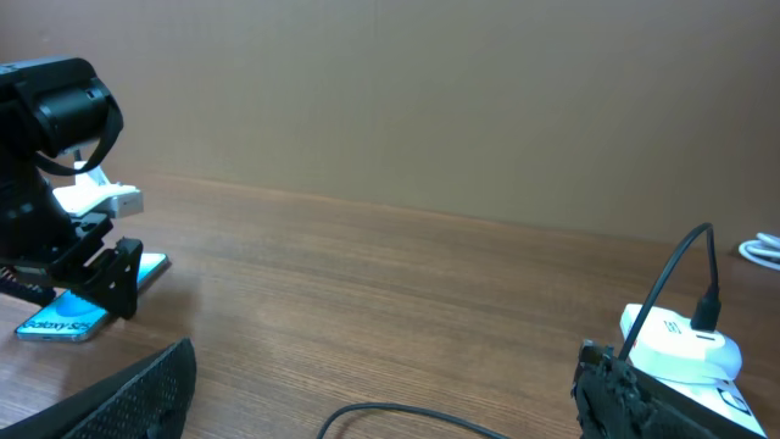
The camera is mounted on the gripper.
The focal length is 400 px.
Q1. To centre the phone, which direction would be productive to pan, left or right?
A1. left

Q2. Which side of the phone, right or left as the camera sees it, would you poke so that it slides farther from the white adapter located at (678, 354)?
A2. right

